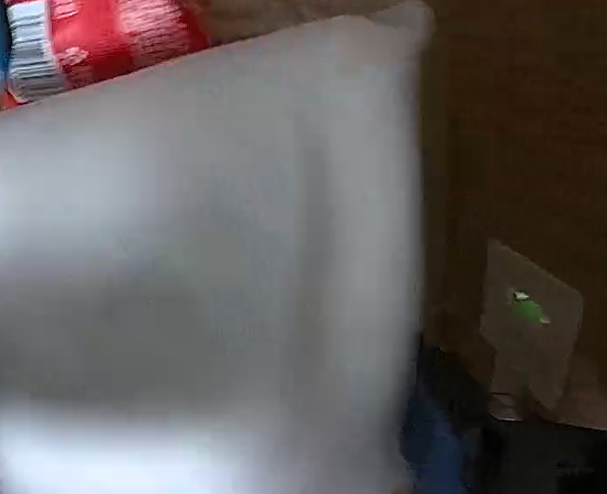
Distance of the point at 497,249 from the lens in mm?
The camera is 147 mm from the point at 497,249.

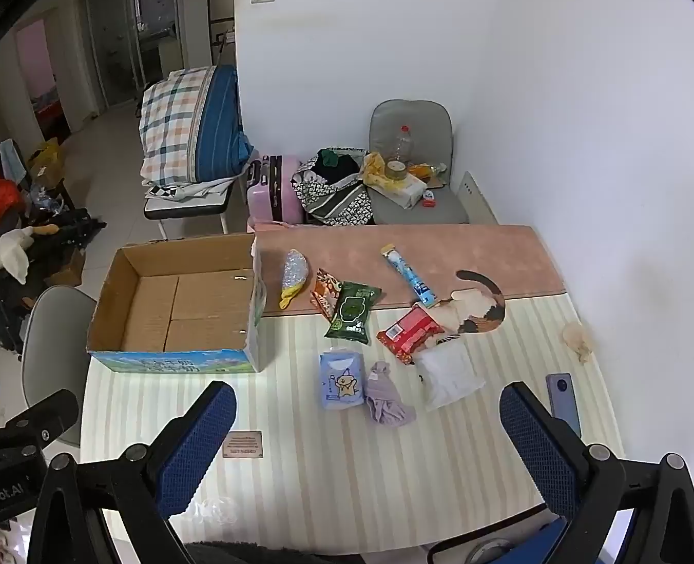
Distance of the point at 262,355 from the lens in mm?
The camera is 570 mm from the point at 262,355.

